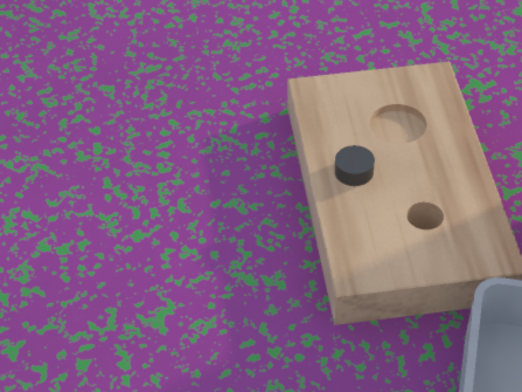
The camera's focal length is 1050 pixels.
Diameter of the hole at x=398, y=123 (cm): 2 cm
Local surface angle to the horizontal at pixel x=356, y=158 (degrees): 0 deg
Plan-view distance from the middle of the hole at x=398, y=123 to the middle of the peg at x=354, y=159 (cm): 3 cm
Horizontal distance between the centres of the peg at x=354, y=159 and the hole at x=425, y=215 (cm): 3 cm
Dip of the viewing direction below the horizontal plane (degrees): 47 deg
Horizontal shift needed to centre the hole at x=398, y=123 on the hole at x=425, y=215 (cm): 5 cm
